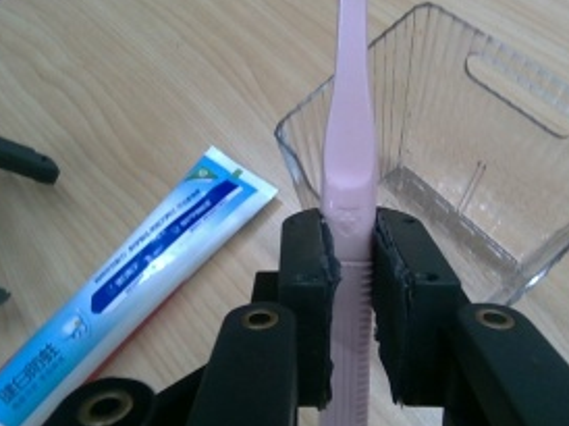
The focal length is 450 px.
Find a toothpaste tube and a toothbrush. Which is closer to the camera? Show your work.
Toothpaste tube: pixel (219, 196), depth ~ 27.8 cm
Toothbrush: pixel (349, 138), depth ~ 9.2 cm
Depths: 9.2 < 27.8
Answer: toothbrush
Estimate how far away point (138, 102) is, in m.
0.342
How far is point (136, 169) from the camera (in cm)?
31.4
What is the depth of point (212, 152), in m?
0.301
